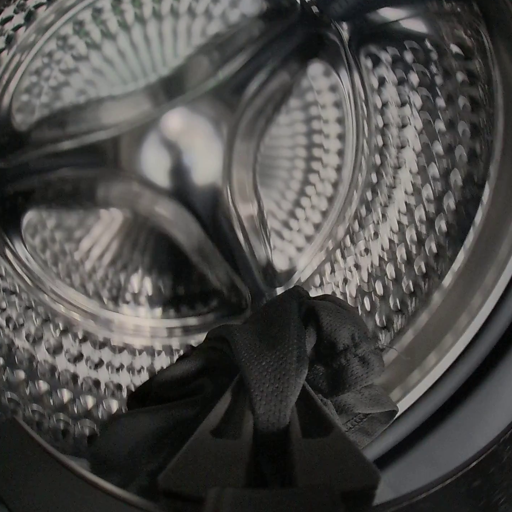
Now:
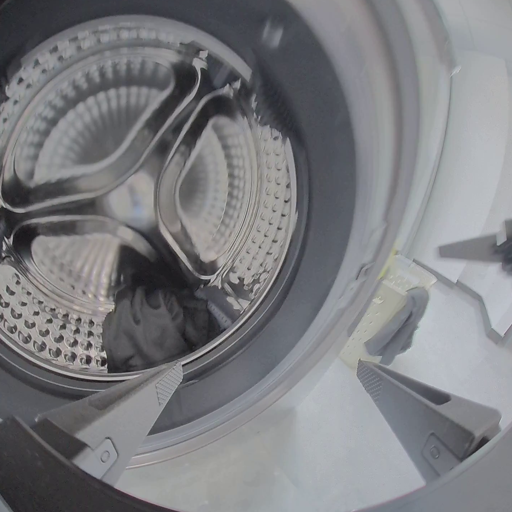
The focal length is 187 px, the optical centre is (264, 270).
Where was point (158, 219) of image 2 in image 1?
[225, 190]
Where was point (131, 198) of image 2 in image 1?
[185, 144]
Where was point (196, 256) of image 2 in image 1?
[268, 260]
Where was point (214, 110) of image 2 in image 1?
[320, 50]
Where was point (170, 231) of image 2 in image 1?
[240, 214]
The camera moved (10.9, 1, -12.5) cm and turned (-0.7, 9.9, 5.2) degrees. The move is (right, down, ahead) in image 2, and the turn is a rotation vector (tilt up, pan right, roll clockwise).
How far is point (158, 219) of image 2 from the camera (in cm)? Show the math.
In image 1: (225, 190)
Lens distortion: too large to triangulate
Estimated depth ≈ 29.0 cm
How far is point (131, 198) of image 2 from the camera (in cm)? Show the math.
In image 1: (185, 144)
Lens distortion: too large to triangulate
Estimated depth ≈ 24.5 cm
